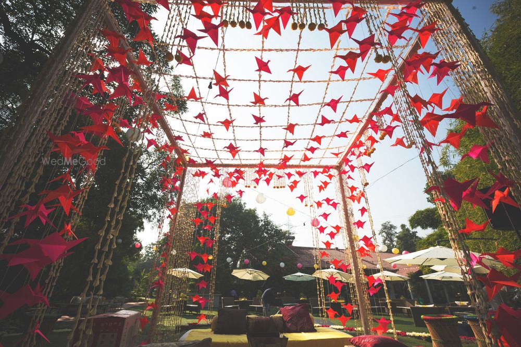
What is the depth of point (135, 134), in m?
3.078
